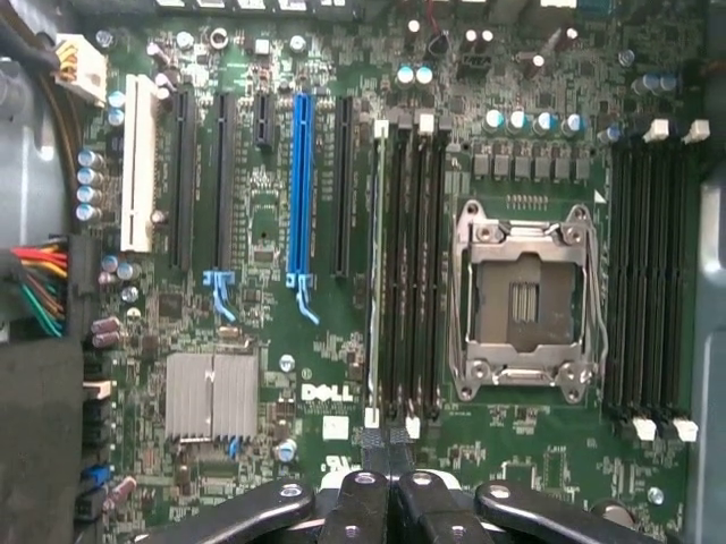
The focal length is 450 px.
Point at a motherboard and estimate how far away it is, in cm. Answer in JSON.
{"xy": [414, 220], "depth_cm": 22.8}
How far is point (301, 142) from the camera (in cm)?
22.3
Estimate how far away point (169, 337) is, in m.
0.23
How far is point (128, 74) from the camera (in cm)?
22.9
